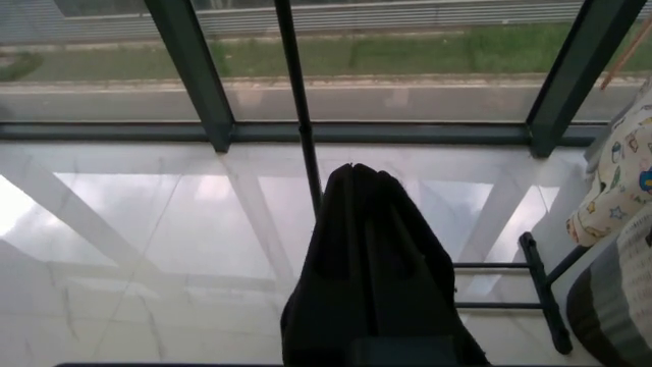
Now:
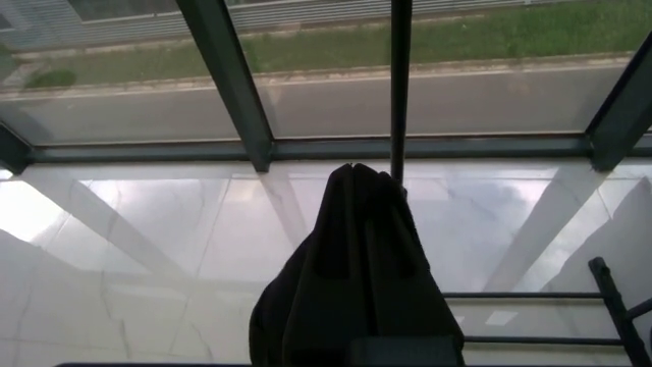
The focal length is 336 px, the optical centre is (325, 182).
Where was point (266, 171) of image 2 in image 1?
[225, 152]
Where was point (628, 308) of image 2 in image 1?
[547, 275]
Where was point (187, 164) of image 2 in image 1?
[149, 145]
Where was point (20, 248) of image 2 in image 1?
out of view
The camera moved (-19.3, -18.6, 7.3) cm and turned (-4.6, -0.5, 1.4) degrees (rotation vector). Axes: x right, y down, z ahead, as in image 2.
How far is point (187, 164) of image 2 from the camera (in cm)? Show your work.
Match in image 1: (149, 145)
Lens distortion: small
Without the rotation = (149, 145) rotated by (4.6, 0.5, -1.4) degrees = (150, 122)
Disparity in y = 122 - 164 = -42 px
Pixels from centre = 122 - 182 = -60 px
Depth = (focal length * move down - pixels from centre * move ahead) / disparity = (336 * (-18.6) - (-60) * 7.3) / (-42) = (-6249.6 - (-438)) / (-42) = -5811.6 / (-42) = 138.4 cm
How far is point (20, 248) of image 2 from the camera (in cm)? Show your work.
Match in image 1: out of view, so can't triangulate
Depth ~ 120.7 cm
